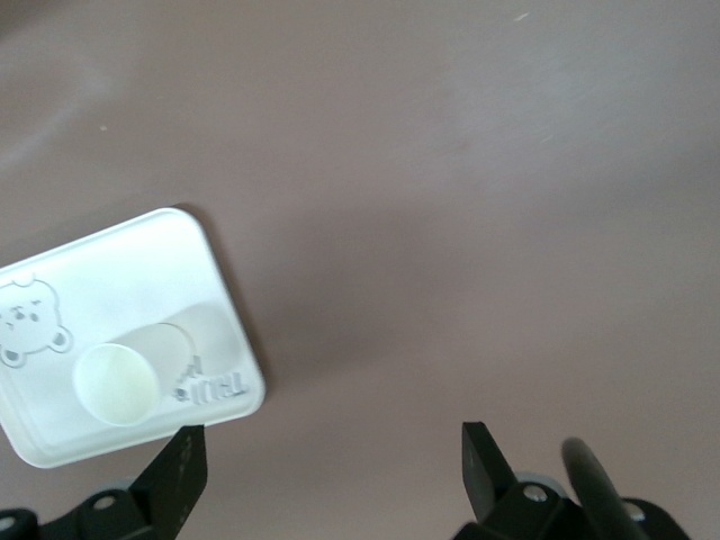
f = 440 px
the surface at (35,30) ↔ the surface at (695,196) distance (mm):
589
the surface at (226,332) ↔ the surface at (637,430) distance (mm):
402
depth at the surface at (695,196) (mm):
358
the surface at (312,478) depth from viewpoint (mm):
455
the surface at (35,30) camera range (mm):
386
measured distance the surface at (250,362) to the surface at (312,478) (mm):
142
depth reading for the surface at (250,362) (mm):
430
